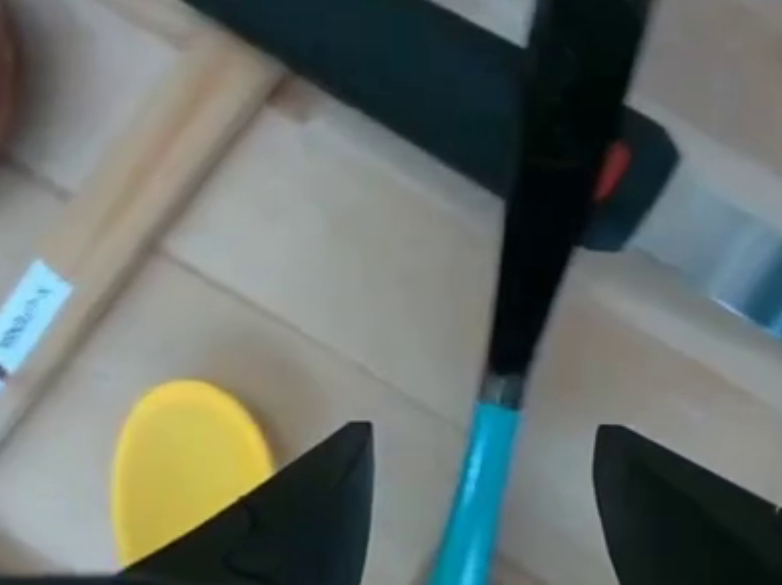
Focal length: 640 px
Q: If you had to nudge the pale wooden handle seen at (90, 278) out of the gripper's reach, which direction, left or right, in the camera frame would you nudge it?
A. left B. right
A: A.
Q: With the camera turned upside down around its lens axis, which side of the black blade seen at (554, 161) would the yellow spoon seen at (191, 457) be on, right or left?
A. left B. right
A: B.
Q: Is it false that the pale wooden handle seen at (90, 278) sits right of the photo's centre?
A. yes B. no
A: A.
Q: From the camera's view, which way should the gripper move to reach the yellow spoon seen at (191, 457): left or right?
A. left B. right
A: A.
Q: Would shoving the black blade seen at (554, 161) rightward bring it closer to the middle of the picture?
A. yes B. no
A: B.
